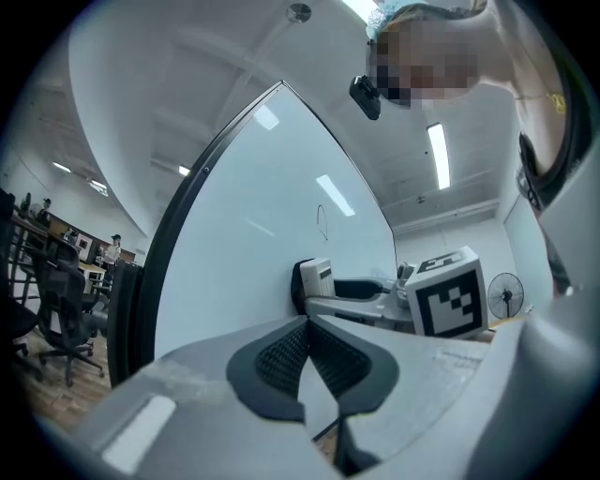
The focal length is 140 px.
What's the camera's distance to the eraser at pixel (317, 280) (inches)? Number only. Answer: 6.9
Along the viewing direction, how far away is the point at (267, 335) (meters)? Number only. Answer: 0.073
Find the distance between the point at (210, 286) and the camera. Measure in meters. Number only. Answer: 0.119
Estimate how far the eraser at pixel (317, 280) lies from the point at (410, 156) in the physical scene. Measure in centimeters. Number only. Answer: 284.9
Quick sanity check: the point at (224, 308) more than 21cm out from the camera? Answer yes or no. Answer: No.
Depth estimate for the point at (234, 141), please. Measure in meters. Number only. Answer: 0.163
